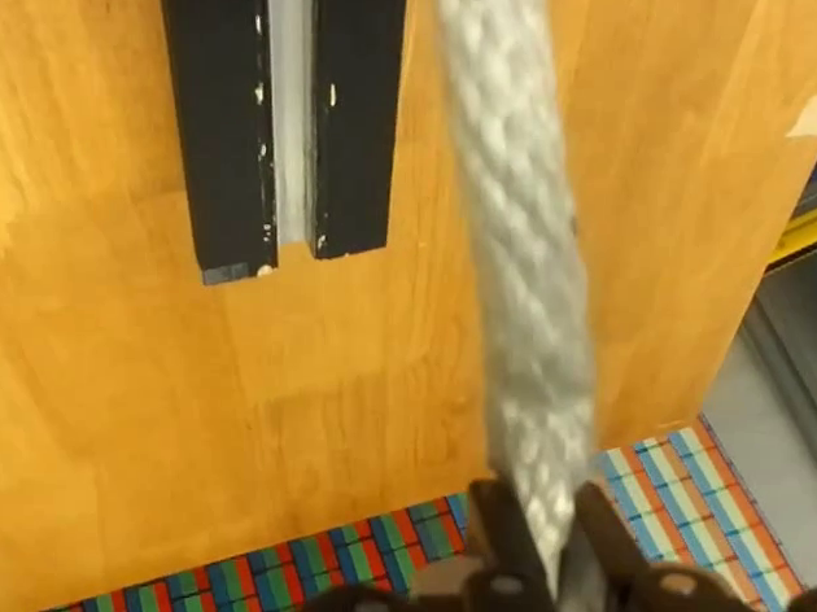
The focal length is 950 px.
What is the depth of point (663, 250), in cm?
49.3
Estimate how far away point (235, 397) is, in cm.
47.8
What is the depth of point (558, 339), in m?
0.146
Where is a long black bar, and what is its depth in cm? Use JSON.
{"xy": [236, 161], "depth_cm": 29.1}
